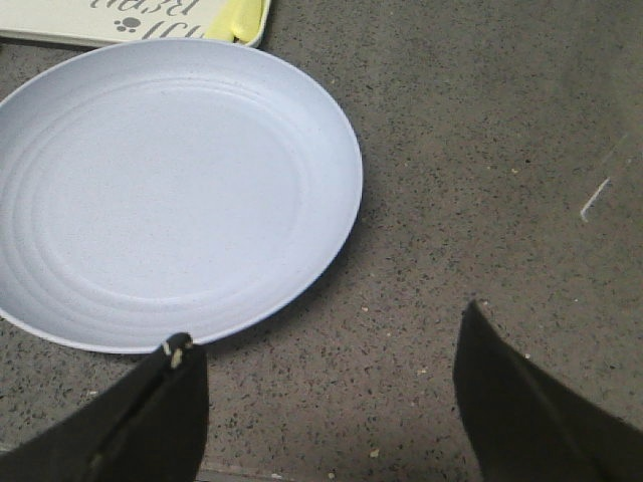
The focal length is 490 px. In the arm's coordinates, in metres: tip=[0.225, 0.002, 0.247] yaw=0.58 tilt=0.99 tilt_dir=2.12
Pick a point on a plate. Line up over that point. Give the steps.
Plate: pixel (182, 173)
Where the gripper would land: (317, 476)
Gap right in the picture ≈ -0.087 m
Gap up in the picture ≈ 0.175 m
Picture right, in the arm's axes = (cos(yaw), sin(yaw)) = (cos(0.58), sin(0.58)) = (0.836, 0.548)
Picture up, in the arm's axes = (-sin(yaw), cos(yaw)) = (-0.548, 0.836)
Move = gap right · picture right + gap up · picture up = -0.087 · (0.836, 0.548) + 0.175 · (-0.548, 0.836) = (-0.169, 0.099) m
New position = tip + move = (0.225, 0.002) + (-0.169, 0.099) = (0.056, 0.101) m
Distance to move = √((-0.169)² + 0.099²) = 0.196 m
Lined up already (within 0.02 m)? 0.196 ≥ 0.02, so no
